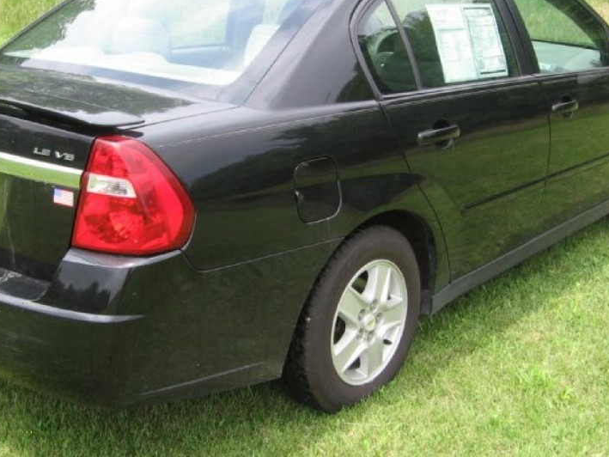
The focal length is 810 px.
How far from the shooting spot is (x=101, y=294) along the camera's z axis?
218cm

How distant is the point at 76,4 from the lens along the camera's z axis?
3398 millimetres

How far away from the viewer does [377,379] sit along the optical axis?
307 cm

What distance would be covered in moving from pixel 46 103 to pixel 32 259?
0.45 metres

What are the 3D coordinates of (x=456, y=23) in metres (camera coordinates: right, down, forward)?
(0.65, -0.87, 3.43)

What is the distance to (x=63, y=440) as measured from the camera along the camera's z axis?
2707 mm

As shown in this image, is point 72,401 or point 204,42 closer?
point 72,401

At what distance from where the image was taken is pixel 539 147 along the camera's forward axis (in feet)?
12.1

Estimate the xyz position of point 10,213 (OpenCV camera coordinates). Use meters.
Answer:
(-0.86, -0.04, 2.35)

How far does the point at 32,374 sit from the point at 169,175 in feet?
2.31

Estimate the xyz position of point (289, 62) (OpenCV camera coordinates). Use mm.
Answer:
(-49, -554, 2679)

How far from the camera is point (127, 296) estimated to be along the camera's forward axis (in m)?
2.18

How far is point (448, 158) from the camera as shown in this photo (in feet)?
10.3

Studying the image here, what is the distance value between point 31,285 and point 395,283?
136 centimetres

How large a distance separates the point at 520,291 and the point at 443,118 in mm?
1298

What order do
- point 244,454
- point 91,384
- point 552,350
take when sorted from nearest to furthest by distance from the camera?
point 91,384
point 244,454
point 552,350

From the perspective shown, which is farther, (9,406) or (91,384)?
(9,406)

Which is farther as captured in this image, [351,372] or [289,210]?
[351,372]

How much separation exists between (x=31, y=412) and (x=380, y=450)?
1.22 meters

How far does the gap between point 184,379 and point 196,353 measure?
9 cm

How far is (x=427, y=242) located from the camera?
322cm

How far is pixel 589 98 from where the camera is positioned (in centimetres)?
406

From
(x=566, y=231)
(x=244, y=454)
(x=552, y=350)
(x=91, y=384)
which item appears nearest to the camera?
(x=91, y=384)
